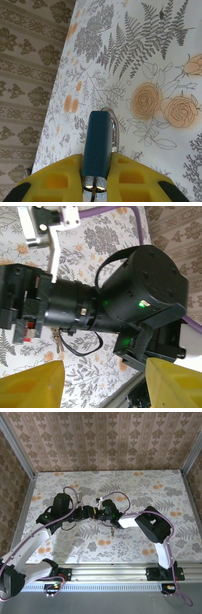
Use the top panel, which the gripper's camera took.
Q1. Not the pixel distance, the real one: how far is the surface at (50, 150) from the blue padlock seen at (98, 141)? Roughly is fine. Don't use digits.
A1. Thirty-five centimetres.

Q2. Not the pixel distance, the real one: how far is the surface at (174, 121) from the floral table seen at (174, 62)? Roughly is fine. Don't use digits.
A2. Five centimetres.

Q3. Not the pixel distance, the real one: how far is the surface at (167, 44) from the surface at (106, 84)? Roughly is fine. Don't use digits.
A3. Ten centimetres.

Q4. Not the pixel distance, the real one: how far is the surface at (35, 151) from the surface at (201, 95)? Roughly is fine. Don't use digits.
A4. Fifty-seven centimetres.

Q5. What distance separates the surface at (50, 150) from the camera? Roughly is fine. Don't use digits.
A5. Thirty-nine centimetres.

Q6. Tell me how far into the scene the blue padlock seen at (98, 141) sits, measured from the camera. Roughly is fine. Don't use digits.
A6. Eight centimetres.

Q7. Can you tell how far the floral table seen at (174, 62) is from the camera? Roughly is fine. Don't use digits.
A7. Fifteen centimetres.

